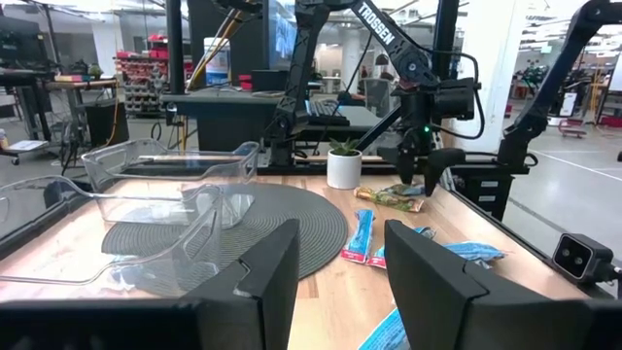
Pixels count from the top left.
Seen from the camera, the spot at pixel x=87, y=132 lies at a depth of nine feet.
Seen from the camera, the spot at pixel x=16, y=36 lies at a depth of nine feet.
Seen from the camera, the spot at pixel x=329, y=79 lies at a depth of twelve feet.
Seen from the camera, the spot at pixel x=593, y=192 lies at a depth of eight feet.
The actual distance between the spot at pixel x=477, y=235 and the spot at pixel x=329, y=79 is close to twelve feet.
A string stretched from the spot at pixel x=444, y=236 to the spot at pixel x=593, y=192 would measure ten feet.
